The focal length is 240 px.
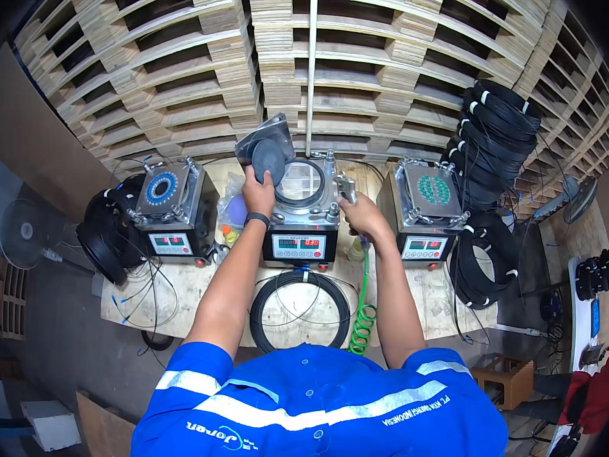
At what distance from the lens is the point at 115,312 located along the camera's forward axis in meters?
0.73

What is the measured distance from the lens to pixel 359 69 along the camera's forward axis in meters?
0.79

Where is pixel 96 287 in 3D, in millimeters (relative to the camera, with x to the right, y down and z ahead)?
(-1919, 521, 1474)

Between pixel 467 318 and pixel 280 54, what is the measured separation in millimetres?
1181

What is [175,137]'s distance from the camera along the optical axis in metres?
0.98

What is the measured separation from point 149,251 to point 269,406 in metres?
0.73

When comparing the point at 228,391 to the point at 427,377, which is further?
the point at 427,377

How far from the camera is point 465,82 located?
0.63 meters

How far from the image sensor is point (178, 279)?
2.599 feet

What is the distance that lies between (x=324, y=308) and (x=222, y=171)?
2.350 ft

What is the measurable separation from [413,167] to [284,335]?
68.1 centimetres

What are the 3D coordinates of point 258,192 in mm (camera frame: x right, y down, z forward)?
(-103, -83, 523)

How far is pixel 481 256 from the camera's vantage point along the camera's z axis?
82.2 centimetres

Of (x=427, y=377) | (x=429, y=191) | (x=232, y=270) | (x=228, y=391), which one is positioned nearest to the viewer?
(x=228, y=391)

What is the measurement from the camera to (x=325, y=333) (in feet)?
2.35

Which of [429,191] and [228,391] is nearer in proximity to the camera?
[228,391]

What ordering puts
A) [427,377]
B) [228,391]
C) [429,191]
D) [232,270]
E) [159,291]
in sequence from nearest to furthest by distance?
[228,391], [427,377], [232,270], [429,191], [159,291]

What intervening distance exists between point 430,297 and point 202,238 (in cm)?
89.6

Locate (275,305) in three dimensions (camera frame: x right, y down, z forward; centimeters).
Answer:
(-9.7, 25.7, 75.4)

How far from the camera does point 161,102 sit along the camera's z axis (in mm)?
755

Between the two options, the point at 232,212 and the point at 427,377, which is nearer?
the point at 427,377

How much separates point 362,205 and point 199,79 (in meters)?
0.83

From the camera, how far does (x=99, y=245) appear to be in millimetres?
573
